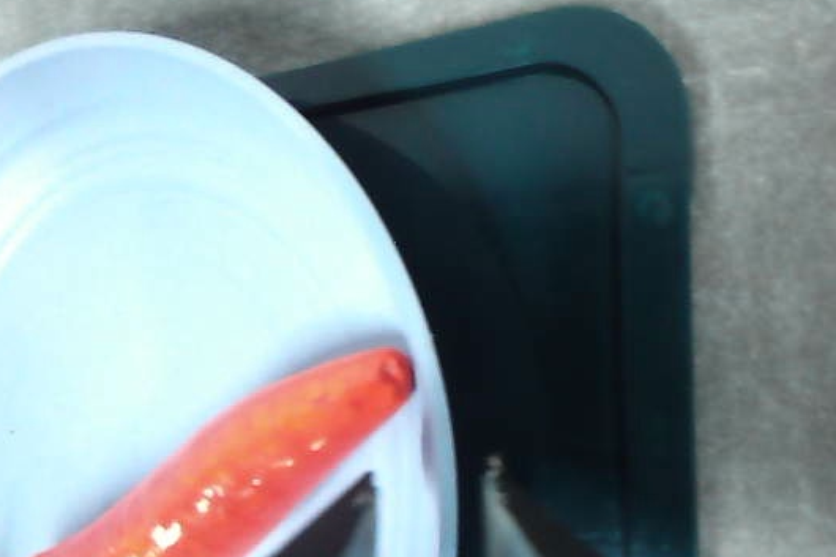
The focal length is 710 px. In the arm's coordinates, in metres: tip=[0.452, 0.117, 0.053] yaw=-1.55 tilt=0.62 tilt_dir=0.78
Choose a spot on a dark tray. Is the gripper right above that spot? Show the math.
Dark tray: pixel (579, 261)
Spot straight below the gripper: (447, 520)
Error right in the picture ≈ 0.019 m
Error up in the picture ≈ 0.050 m
Picture right, in the arm's axes = (cos(yaw), sin(yaw)) = (cos(-1.55), sin(-1.55)) = (0.021, -1.000)
Picture up, in the arm's axes = (-sin(yaw), cos(yaw)) = (1.000, 0.021)
Move = error right · picture right + error up · picture up = 0.019 · (0.021, -1.000) + 0.050 · (1.000, 0.021) = (0.050, -0.018) m
New position = tip + move = (0.452, 0.117) + (0.050, -0.018) = (0.502, 0.099) m
Length of the move = √(0.050² + (-0.018)²) = 0.053 m
Lined up (within 0.02 m)? 0.053 ≥ 0.02, so no
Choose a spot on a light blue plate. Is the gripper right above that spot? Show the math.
Light blue plate: pixel (120, 261)
Spot straight below the gripper: (447, 520)
Error right in the picture ≈ -0.099 m
Error up in the picture ≈ 0.056 m
Picture right, in the arm's axes = (cos(yaw), sin(yaw)) = (cos(-1.55), sin(-1.55)) = (0.021, -1.000)
Picture up, in the arm's axes = (-sin(yaw), cos(yaw)) = (1.000, 0.021)
Move = error right · picture right + error up · picture up = -0.099 · (0.021, -1.000) + 0.056 · (1.000, 0.021) = (0.054, 0.100) m
New position = tip + move = (0.452, 0.117) + (0.054, 0.100) = (0.506, 0.217) m
Length of the move = √(0.054² + 0.100²) = 0.114 m
Lined up (within 0.02 m)? 0.114 ≥ 0.02, so no
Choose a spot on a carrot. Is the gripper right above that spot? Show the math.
Carrot: pixel (183, 515)
Spot straight below the gripper: (447, 520)
Error right in the picture ≈ -0.055 m
Error up in the picture ≈ -0.003 m
Picture right, in the arm's axes = (cos(yaw), sin(yaw)) = (cos(-1.55), sin(-1.55)) = (0.021, -1.000)
Picture up, in the arm's axes = (-sin(yaw), cos(yaw)) = (1.000, 0.021)
Move = error right · picture right + error up · picture up = -0.055 · (0.021, -1.000) + (-0.003) · (1.000, 0.021) = (-0.004, 0.055) m
New position = tip + move = (0.452, 0.117) + (-0.004, 0.055) = (0.448, 0.172) m
Length of the move = √((-0.004)² + 0.055²) = 0.055 m
Lined up (within 0.02 m)? 0.055 ≥ 0.02, so no
